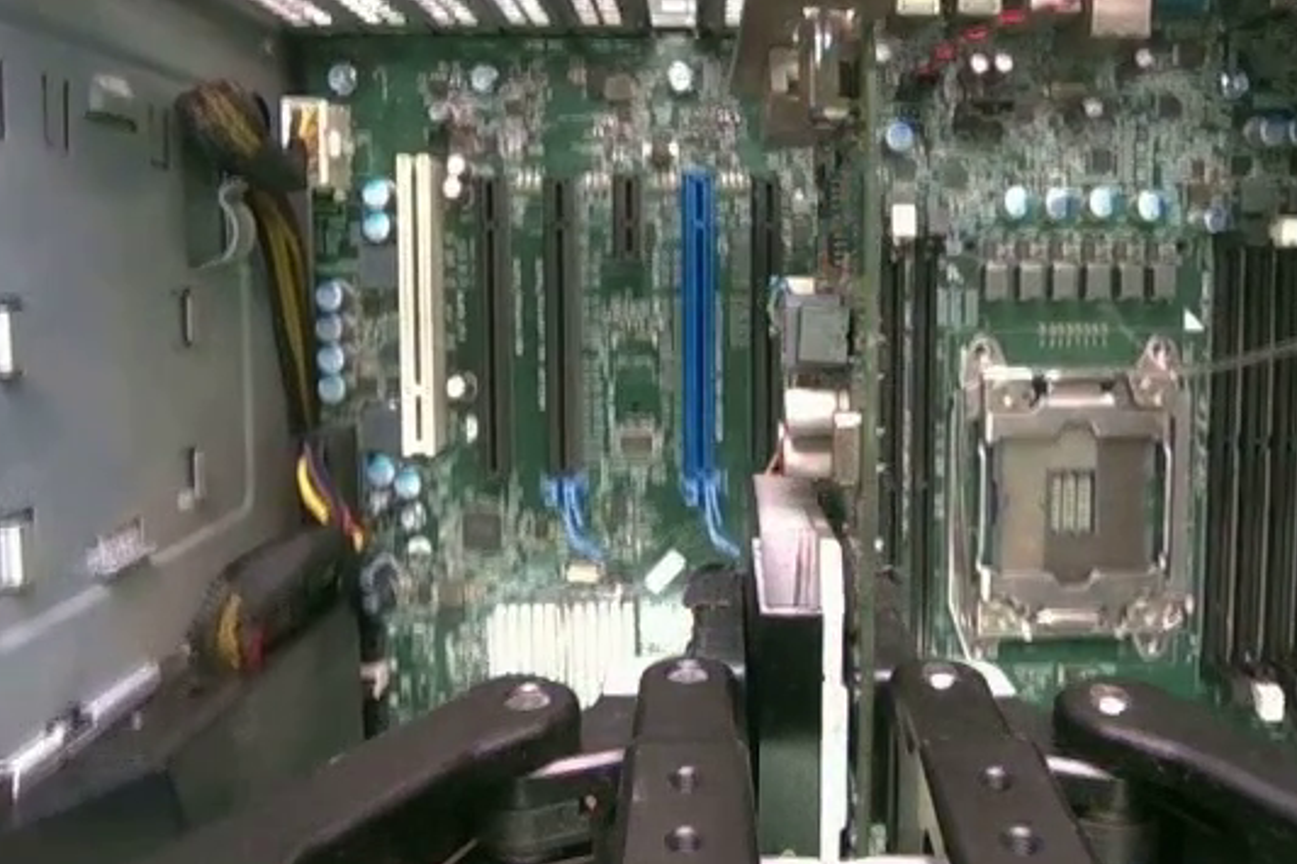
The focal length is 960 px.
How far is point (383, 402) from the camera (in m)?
0.287
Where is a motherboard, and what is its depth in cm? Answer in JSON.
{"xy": [575, 249], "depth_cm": 28.8}
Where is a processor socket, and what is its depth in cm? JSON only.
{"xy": [1067, 458], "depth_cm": 29.6}
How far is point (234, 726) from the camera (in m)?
0.203
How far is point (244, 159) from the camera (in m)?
0.220
